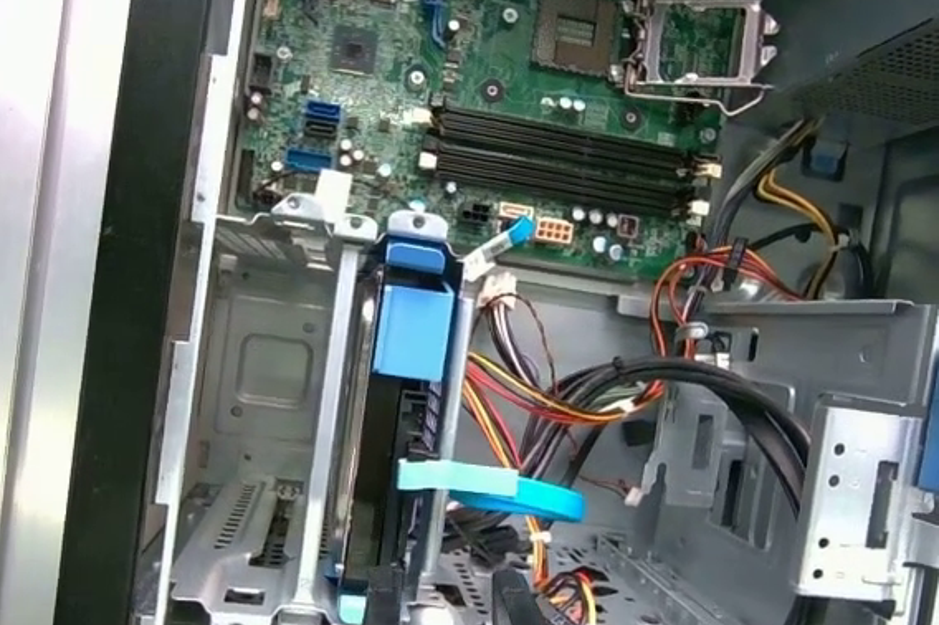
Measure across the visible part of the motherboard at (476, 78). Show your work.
Real size ≈ 24.6 cm
Endpoints: (255, 46), (721, 114)
Size in pixels = √((721 - 255)² + (114 - 46)²) = 471 px
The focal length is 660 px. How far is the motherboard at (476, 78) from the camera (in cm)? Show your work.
Distance = focal length × real size / size in pixels = 660 × 24.6 / 471 = 34.5 cm
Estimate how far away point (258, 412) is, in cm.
34.4
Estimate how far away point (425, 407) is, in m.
0.200
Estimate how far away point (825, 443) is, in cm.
20.5
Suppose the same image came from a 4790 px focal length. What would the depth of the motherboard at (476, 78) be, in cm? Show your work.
Distance = focal length × real size / size in pixels = 4790 × 24.6 / 471 = 250.2 cm
